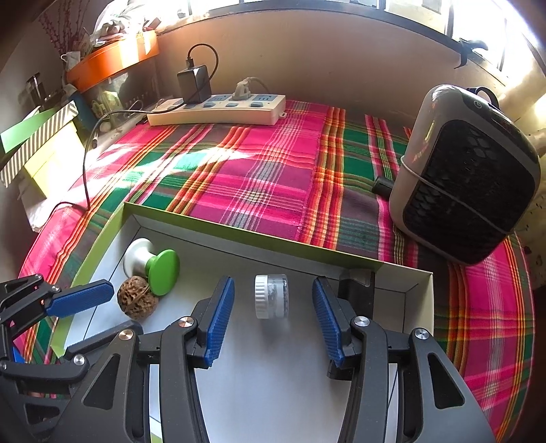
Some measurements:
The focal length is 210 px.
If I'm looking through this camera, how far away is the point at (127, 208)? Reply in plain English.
The camera is separated from the point at (127, 208) by 151 mm.
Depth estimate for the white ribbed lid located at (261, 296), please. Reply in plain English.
The camera's distance to the white ribbed lid located at (261, 296) comes out to 110 mm.
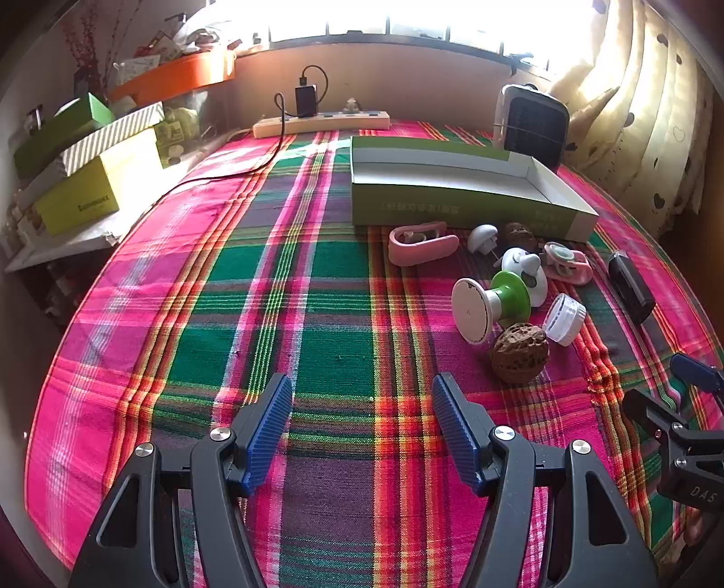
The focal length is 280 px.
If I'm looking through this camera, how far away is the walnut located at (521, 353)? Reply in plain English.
The camera is separated from the walnut located at (521, 353) by 108 mm.
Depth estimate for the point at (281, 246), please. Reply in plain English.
The camera's distance to the point at (281, 246) comes out to 193 mm.
